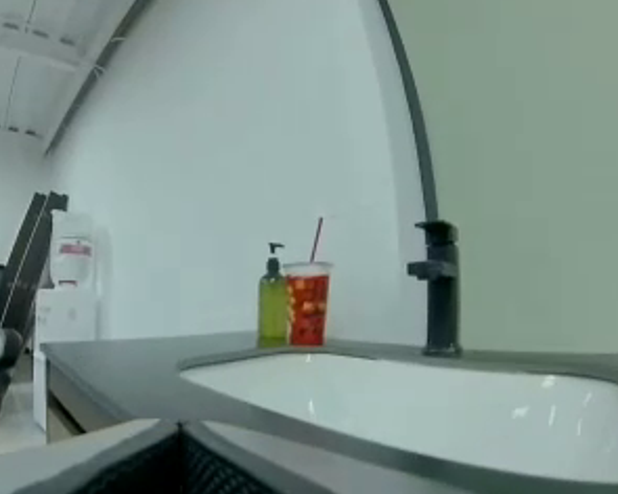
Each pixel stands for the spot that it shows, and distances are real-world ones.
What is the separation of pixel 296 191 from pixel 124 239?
103.5 centimetres

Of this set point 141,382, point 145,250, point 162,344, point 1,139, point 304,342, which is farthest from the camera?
point 1,139

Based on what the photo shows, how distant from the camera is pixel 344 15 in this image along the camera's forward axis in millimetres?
816

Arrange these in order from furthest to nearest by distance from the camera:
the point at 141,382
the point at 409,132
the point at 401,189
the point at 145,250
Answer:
the point at 145,250, the point at 409,132, the point at 401,189, the point at 141,382

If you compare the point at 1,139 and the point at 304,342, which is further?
the point at 1,139

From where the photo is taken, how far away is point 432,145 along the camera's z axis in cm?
85.4

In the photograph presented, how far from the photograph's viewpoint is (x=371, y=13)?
0.870m

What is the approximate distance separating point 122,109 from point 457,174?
1.824 metres

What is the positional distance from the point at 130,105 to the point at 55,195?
1428mm

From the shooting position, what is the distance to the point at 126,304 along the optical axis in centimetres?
130.8

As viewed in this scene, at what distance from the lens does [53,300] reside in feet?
4.128

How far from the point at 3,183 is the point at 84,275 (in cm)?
280.5

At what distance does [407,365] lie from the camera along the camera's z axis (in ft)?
1.387

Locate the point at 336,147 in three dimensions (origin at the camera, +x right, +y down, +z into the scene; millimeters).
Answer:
(74, -244, 801)

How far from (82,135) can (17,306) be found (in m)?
1.572

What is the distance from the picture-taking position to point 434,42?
0.861 meters

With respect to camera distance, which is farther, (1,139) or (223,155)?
(1,139)

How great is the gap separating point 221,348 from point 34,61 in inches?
126.00

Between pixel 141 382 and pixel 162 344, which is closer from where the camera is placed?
pixel 141 382

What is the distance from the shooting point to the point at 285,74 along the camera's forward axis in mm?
917

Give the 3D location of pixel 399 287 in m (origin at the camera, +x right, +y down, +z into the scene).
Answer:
(0.186, 0.081, 0.678)

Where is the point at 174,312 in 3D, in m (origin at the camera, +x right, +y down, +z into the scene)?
(-0.492, 0.252, 1.089)

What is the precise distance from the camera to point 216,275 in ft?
3.236
